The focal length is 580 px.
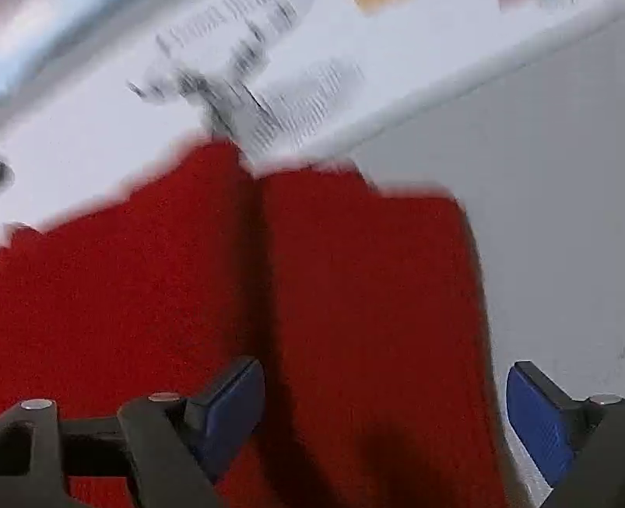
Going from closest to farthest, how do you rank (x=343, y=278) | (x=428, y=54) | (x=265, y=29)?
(x=343, y=278) < (x=428, y=54) < (x=265, y=29)

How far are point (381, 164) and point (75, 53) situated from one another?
0.494m

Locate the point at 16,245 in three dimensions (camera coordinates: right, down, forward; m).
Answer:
(-0.226, -0.005, 0.403)

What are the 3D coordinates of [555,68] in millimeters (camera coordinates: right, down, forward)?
(142, -111, 313)

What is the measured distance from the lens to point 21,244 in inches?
15.80

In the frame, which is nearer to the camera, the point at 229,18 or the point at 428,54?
the point at 428,54

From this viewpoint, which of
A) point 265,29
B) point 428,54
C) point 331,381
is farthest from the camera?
point 265,29

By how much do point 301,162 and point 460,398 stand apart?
0.195 metres

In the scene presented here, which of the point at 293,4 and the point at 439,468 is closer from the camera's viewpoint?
the point at 439,468

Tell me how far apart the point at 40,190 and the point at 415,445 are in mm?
434

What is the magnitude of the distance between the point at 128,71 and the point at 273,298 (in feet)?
1.227

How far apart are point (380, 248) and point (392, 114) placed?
0.103 m

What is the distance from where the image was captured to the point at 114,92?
0.534m

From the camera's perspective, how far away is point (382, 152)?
33.6 centimetres

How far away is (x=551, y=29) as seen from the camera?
331mm

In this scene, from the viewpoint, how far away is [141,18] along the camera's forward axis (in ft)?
1.987

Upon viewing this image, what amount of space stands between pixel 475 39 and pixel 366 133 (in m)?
0.100

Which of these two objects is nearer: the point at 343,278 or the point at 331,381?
the point at 331,381

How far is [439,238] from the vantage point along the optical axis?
11.16 inches

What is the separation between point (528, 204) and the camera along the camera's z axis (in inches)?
10.86

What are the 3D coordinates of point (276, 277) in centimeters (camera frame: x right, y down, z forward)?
(-1.8, 1.1, 28.7)

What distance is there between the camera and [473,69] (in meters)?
0.340

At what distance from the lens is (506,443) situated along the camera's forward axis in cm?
20.0
